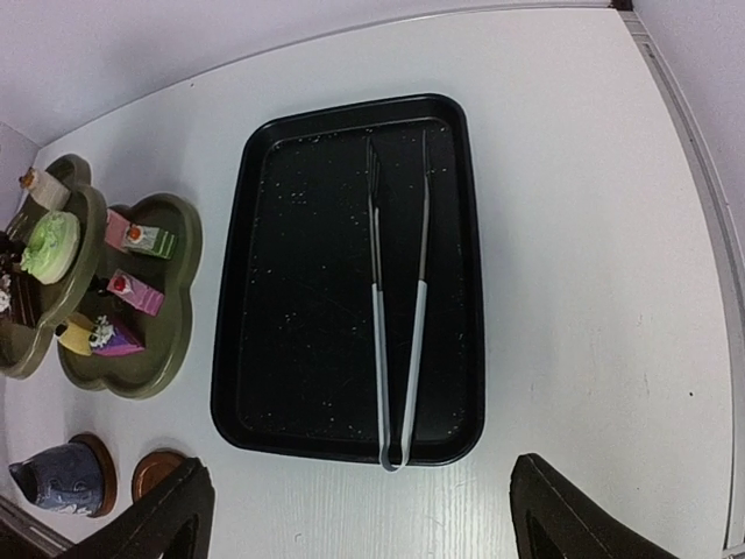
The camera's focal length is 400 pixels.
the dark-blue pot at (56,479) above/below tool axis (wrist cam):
0.25 meters down.
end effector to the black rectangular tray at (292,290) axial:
0.27 meters.
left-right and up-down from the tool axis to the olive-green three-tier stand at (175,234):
0.22 meters left, 0.06 meters down.
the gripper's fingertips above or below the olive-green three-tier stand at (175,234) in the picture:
Below.
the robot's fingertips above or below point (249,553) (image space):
Above.
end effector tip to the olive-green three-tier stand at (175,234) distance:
0.42 meters.
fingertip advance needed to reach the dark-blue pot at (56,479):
0.13 meters.
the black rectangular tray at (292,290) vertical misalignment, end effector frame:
0.09 meters down.
